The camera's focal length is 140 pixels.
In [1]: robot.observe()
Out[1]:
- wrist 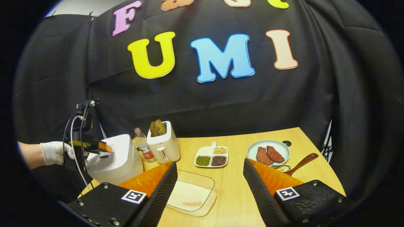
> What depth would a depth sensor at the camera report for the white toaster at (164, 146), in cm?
It's roughly 55.5 cm from the lens.
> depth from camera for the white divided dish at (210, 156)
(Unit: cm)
Maybe 60.3 cm.
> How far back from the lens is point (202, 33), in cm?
Estimated at 65.8 cm.
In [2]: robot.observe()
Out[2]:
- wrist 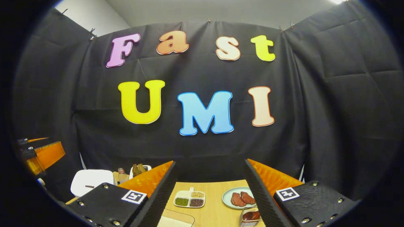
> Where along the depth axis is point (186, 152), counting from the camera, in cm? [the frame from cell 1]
The depth is 68.3 cm.
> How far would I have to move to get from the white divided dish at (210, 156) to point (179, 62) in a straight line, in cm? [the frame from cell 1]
Around 61.3 cm.
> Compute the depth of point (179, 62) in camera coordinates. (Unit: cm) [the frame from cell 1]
It's roughly 73.3 cm from the lens.
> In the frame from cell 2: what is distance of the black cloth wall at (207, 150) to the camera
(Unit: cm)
83.6 cm.
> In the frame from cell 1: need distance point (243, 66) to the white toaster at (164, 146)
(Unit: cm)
63.9 cm or so.
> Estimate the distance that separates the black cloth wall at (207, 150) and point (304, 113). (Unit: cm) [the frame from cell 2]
Straight line: 76.6 cm.
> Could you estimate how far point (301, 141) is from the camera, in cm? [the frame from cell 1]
Maybe 55.2 cm.
